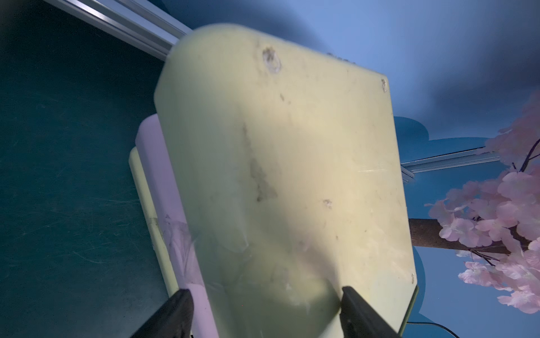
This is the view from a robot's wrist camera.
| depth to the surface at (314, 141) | 9 centimeters |
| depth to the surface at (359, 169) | 12 centimeters |
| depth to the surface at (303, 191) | 9 centimeters |
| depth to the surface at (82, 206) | 20 centimeters |
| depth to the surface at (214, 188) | 7 centimeters |
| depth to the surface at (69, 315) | 19 centimeters |
